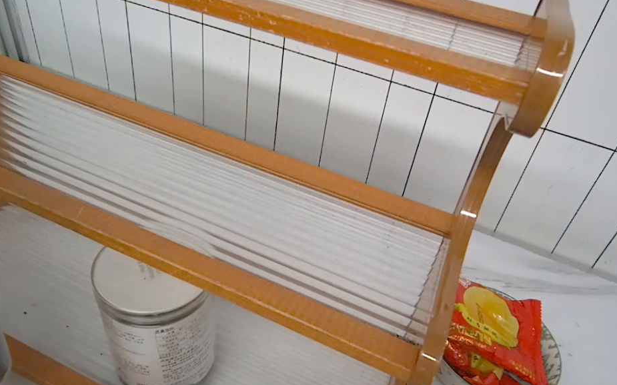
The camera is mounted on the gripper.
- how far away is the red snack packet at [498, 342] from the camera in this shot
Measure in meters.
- About 0.381 m.
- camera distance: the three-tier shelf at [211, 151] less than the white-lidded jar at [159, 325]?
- No.
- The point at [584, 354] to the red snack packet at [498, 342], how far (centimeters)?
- About 15.3 cm.
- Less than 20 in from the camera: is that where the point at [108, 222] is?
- Yes.
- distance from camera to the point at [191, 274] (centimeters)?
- About 26.9 cm.
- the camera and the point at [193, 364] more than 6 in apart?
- Yes.
